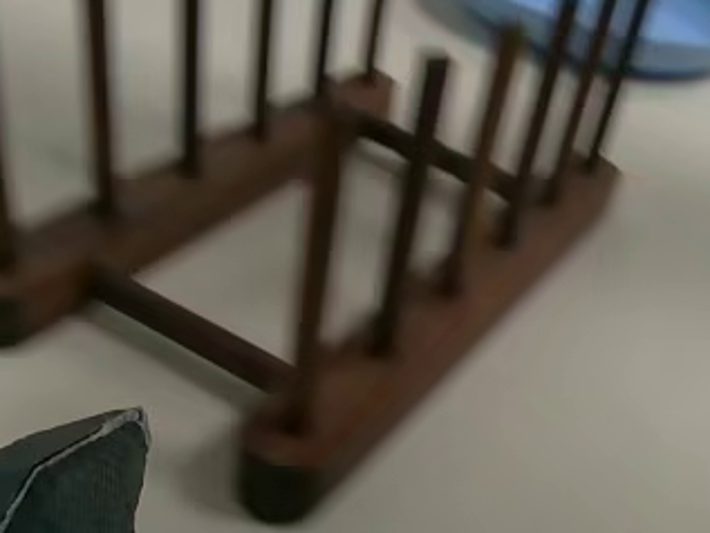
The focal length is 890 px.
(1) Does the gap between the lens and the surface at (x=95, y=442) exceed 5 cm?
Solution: yes
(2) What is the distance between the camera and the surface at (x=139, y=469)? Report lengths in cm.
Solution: 9.8 cm
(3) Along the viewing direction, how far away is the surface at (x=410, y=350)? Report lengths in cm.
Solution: 22.9 cm
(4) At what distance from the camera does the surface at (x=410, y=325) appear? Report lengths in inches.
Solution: 9.4 in
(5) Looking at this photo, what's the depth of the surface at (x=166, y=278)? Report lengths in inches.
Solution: 10.8 in
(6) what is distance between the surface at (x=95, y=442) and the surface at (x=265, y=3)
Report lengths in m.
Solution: 0.238 m
